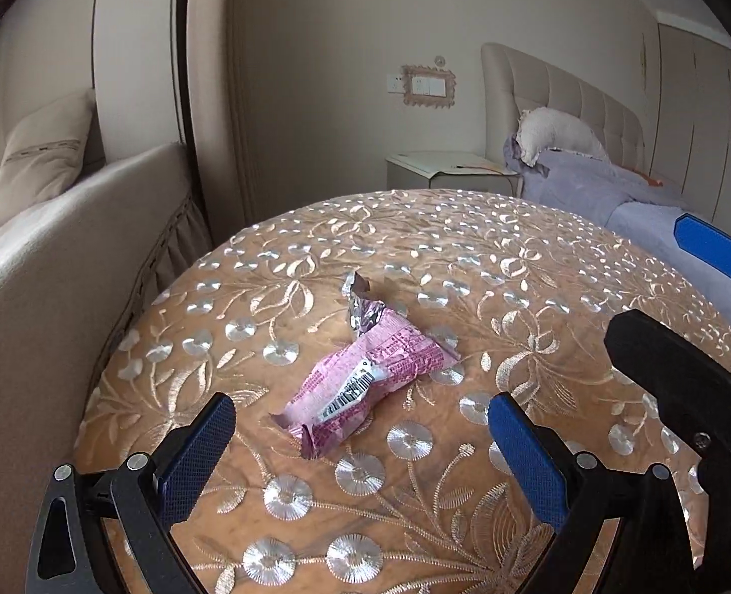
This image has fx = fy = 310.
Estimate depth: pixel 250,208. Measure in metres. 0.790 m
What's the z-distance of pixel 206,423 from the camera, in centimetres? 8.3 cm
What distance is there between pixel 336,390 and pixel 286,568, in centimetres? 9.5 cm
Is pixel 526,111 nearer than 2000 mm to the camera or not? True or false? True
